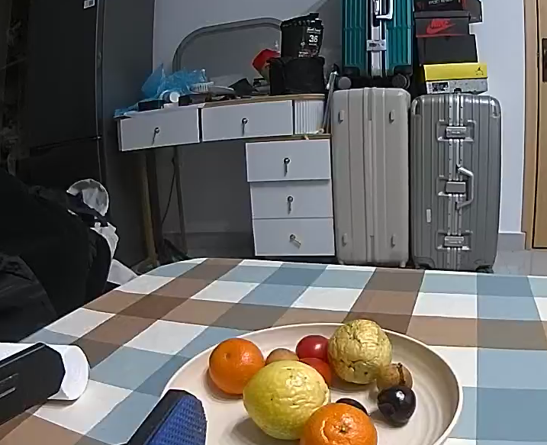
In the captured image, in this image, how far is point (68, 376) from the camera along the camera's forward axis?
350 millimetres

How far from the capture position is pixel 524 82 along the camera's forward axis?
2.024 metres

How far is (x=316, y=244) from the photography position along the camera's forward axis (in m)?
1.995

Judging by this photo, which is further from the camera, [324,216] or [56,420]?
[324,216]

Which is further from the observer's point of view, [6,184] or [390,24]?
[390,24]

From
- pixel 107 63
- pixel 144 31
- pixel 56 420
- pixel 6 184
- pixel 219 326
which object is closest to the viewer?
pixel 56 420

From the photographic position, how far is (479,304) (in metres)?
0.470

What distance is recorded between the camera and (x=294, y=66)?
1.916m

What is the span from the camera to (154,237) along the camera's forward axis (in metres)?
2.494

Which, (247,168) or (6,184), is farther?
(247,168)

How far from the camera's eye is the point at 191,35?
240.8cm

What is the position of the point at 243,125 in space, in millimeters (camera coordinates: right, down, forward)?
(-137, -408, 1969)

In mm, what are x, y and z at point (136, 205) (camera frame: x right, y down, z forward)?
(-731, -98, 2416)

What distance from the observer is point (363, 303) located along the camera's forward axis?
51.1 centimetres

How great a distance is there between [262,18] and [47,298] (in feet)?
6.472

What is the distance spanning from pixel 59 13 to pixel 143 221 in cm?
122.1

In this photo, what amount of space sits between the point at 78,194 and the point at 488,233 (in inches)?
60.06

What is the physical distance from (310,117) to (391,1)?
1.959 ft

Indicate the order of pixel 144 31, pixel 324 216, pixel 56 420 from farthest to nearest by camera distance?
pixel 144 31
pixel 324 216
pixel 56 420

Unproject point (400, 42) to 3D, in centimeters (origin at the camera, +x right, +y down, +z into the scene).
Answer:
(48.1, -74.8, 177.6)

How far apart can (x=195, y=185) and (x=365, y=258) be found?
111.3cm

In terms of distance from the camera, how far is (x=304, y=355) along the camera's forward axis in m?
0.358

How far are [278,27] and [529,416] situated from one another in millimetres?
2282
